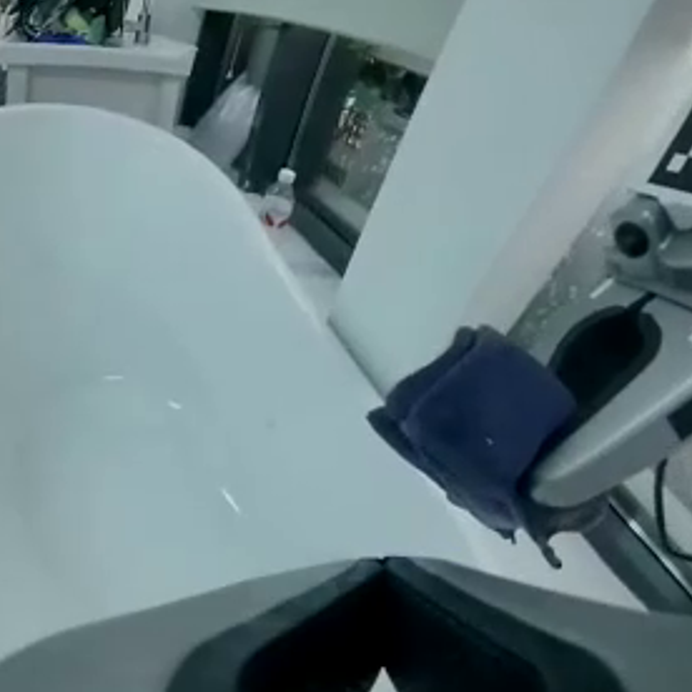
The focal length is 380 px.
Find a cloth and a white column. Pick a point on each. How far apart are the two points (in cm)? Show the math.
Cloth: pixel (482, 409), depth ≈ 14.3 cm
White column: pixel (562, 63), depth ≈ 28.6 cm
Offset across the image ≈ 35.1 cm
Depth offset = 28.6 - 14.3 = 14.3 cm
Total distance = sqrt(offset across the image^2 + depth offset^2) = sqrt(35.1^2 + 14.3^2) = 37.9 cm
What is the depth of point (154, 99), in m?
0.797
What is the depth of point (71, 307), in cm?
66.6
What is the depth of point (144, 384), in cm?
79.0
